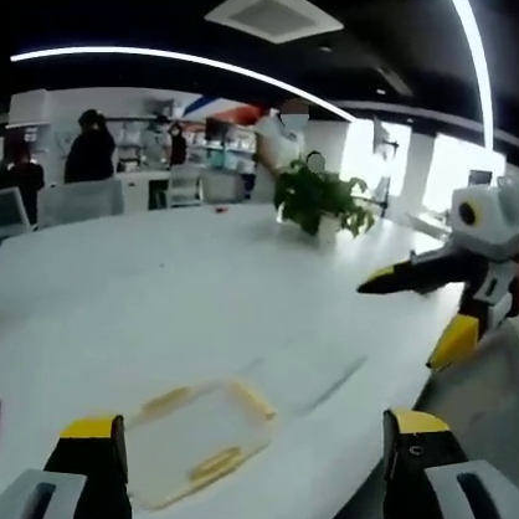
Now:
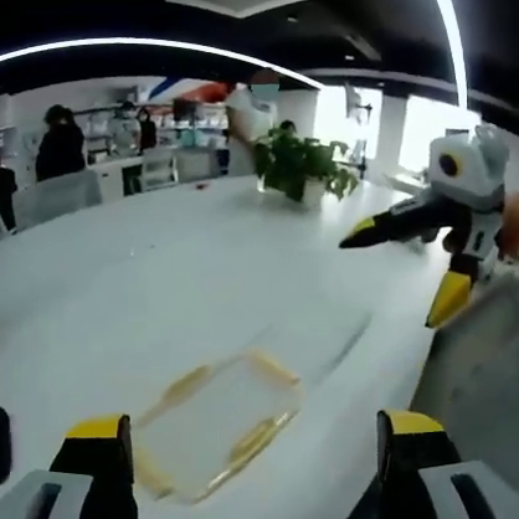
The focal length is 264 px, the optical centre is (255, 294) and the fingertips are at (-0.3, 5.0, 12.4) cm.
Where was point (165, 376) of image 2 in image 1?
[151, 390]
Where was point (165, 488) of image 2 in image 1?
[130, 491]
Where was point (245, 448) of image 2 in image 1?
[206, 471]
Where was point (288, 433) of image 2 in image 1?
[255, 463]
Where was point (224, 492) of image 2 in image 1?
[182, 505]
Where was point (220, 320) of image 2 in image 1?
[212, 346]
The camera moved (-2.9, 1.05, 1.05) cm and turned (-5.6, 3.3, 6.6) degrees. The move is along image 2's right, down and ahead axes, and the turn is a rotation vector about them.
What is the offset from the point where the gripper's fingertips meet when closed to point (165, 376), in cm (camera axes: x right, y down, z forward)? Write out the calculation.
In image 1: (151, 390)
Lens distortion: too large to triangulate
Depth ~ 29.3 cm
Right of the camera ~ -10.7 cm
Down from the camera ~ 9.9 cm
From the fingertips = (right, down, depth) - fingertips = (-10.7, 9.9, 29.3) - (-0.3, 5.0, 12.4) = (-10.4, 4.9, 16.9) cm
Between the fingers? no
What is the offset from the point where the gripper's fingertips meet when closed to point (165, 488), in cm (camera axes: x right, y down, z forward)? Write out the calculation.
In image 1: (130, 491)
Lens distortion: too large to triangulate
Depth ~ 18.2 cm
Right of the camera ~ -8.2 cm
Down from the camera ~ 17.7 cm
From the fingertips = (right, down, depth) - fingertips = (-8.2, 17.7, 18.2) - (-0.3, 5.0, 12.4) = (-7.9, 12.7, 5.8) cm
Between the fingers? no
